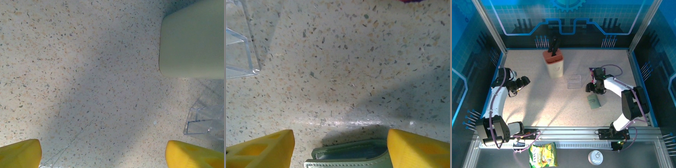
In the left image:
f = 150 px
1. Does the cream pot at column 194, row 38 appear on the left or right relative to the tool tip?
Right.
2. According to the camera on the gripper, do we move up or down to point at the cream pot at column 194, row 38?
Up.
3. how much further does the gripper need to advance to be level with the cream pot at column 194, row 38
Approximately 0.176 m.
